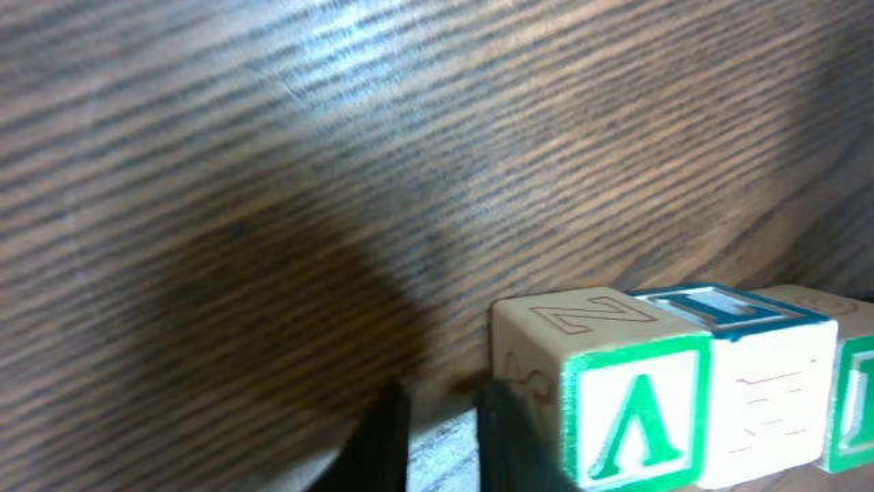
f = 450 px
Question: Should the TCP slide left or right to align with the whitish block @ (848,451)?
Answer: Hmm, right.

Question: how much up/down does the arm need to go, in the gripper's own frame, to face the whitish block @ (848,451) straight on
Answer in cm.
Answer: Move 0.7 cm down.

